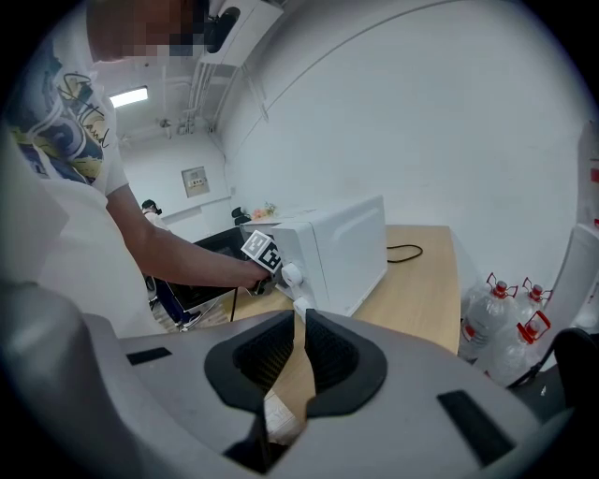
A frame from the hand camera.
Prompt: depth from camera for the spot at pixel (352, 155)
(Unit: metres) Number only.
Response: 0.833

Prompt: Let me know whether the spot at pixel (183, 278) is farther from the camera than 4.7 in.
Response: Yep.

